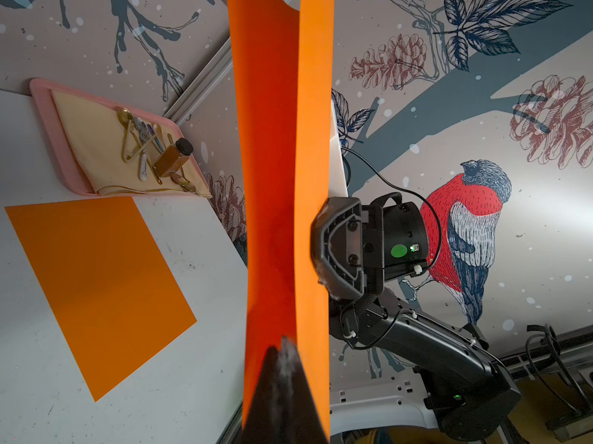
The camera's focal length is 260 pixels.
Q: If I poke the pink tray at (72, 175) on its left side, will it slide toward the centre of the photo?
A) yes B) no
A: A
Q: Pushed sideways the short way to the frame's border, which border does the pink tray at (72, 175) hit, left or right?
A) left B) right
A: A
